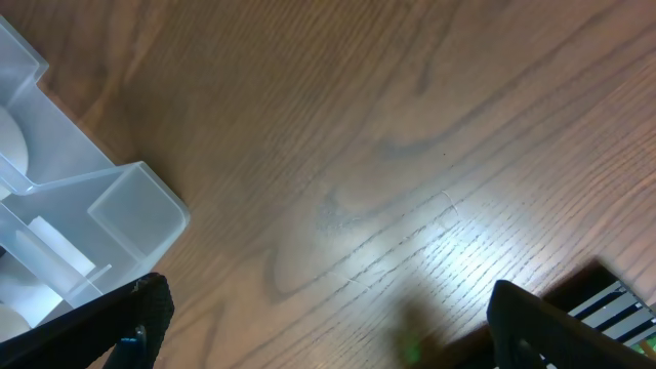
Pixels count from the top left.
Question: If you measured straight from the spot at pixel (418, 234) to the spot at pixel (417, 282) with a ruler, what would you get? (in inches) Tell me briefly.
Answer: It's about 1.8 inches.

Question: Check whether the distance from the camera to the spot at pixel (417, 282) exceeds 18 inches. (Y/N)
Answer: N

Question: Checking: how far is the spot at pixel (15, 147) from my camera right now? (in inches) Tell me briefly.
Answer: Roughly 11.0 inches.

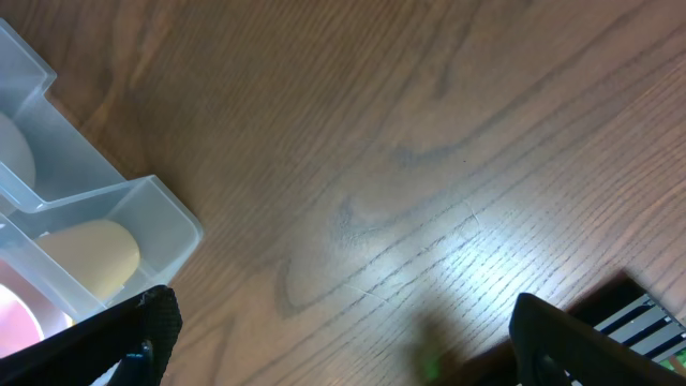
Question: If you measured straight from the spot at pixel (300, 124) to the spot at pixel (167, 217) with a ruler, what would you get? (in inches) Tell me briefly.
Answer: It's about 5.5 inches.

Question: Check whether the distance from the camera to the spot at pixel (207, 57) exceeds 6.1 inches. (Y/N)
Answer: Y

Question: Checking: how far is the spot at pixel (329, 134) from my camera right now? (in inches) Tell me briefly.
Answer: Roughly 10.2 inches.

